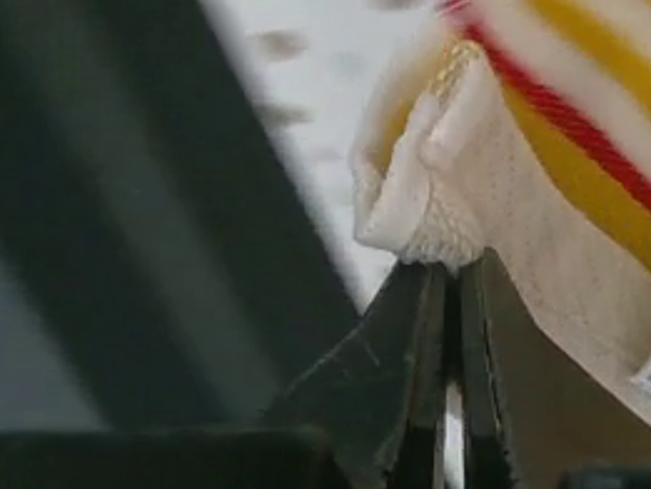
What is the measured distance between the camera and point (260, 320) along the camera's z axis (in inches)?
12.42

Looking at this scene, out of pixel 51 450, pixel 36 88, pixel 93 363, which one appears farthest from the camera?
pixel 93 363

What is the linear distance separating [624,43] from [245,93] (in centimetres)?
11.3

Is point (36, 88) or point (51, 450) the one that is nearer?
point (51, 450)

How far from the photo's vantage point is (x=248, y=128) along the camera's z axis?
11.26 inches

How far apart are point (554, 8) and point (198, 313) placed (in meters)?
0.161

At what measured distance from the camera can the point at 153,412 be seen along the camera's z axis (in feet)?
1.160

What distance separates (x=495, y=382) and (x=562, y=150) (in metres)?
0.137

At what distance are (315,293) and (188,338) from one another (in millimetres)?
52

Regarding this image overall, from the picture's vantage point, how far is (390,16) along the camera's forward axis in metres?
0.256

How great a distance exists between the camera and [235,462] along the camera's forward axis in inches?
1.37

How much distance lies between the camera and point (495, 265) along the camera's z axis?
129mm

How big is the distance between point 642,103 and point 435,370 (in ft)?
0.466

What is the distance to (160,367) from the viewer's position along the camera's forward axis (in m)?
0.342

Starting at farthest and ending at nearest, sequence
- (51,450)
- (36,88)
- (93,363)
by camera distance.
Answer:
1. (93,363)
2. (36,88)
3. (51,450)

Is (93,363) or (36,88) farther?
(93,363)

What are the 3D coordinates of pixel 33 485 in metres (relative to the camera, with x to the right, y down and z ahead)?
(-0.010, 0.008, 0.035)

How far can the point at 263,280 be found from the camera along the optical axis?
307 mm

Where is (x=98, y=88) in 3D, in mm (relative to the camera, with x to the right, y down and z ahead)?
(-66, -46, 295)

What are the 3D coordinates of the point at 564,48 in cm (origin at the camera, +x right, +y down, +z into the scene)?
(5.4, -4.4, 21.5)

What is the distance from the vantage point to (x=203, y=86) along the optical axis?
0.933 feet

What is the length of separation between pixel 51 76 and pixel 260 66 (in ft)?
0.218
